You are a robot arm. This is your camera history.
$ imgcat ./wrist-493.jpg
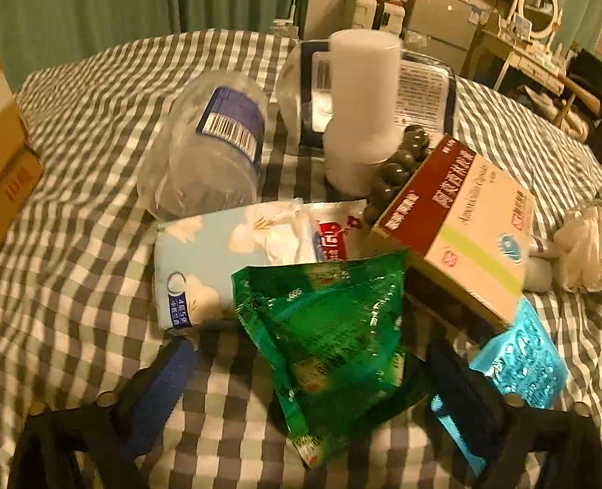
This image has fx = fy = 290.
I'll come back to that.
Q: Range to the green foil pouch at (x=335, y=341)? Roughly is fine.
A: 83 mm.
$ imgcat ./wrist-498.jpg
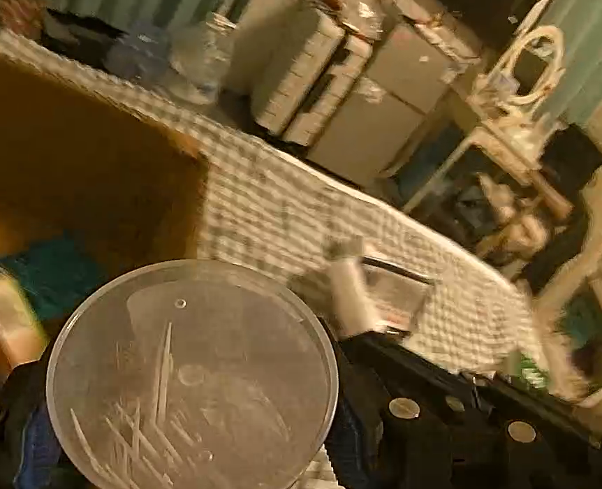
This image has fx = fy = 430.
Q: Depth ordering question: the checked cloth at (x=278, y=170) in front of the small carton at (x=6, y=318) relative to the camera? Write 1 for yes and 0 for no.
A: 0
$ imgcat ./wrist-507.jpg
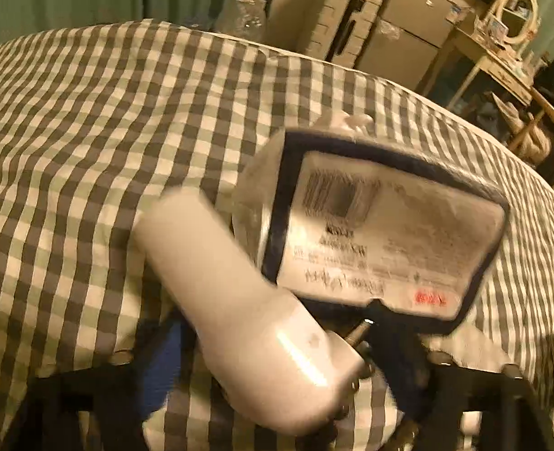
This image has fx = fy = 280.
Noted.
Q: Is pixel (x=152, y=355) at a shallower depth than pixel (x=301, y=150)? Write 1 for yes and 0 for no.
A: 1
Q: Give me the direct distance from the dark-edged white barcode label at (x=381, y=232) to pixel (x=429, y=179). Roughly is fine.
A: 29 mm.
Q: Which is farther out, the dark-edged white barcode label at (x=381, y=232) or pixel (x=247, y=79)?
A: Pixel (x=247, y=79).
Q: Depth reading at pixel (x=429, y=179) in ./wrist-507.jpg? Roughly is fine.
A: 97 mm.
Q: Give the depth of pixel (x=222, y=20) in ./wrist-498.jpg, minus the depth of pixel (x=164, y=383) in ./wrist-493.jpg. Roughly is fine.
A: 1332 mm.
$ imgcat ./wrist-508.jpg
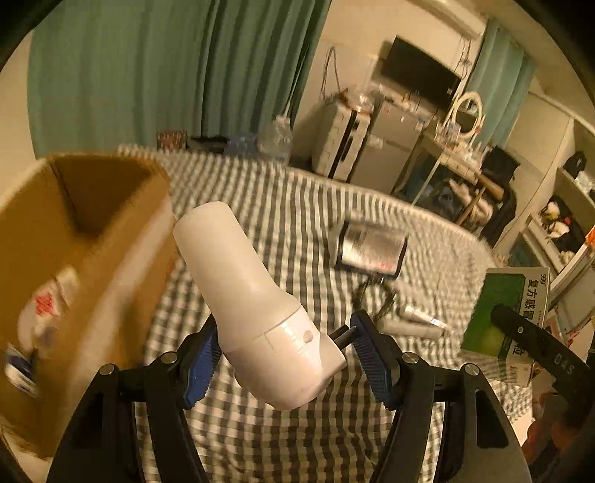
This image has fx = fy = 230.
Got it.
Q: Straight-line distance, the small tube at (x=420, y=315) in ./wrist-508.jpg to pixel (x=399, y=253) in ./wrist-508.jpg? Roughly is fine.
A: 106 mm.
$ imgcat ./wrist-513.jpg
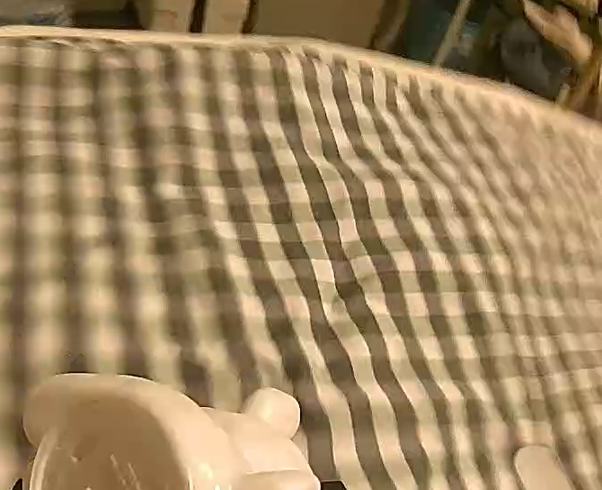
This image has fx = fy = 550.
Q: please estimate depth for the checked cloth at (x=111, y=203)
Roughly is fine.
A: 213 mm.
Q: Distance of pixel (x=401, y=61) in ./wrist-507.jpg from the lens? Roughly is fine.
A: 1205 mm.
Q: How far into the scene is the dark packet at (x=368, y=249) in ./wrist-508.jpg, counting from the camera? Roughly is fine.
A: 345 mm.
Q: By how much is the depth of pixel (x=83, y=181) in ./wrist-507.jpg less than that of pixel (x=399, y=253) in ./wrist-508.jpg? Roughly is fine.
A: 217 mm.
